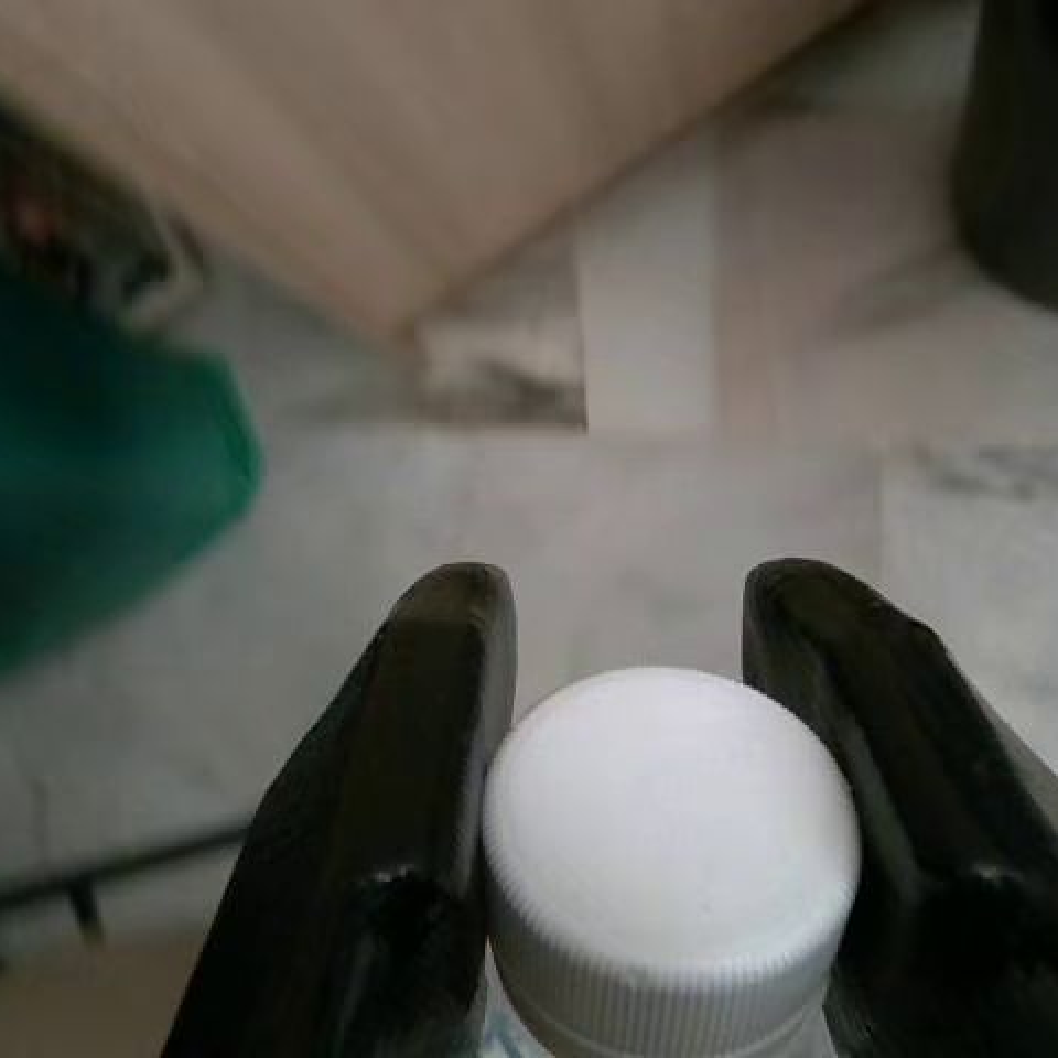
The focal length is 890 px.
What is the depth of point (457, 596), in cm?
8.0
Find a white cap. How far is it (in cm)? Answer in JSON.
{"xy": [666, 827], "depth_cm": 6.3}
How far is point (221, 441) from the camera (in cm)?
81.7
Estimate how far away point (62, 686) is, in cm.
84.8
